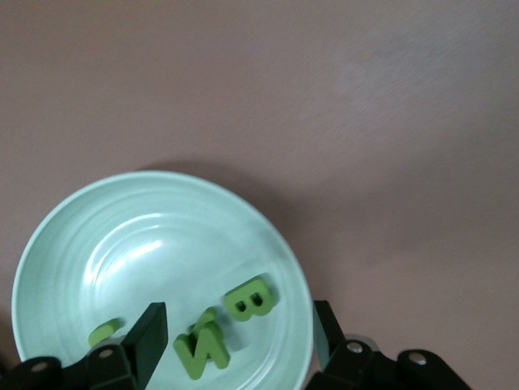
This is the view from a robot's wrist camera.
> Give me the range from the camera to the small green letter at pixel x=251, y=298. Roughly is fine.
About 0.21 m.
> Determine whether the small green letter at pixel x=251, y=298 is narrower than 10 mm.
No.
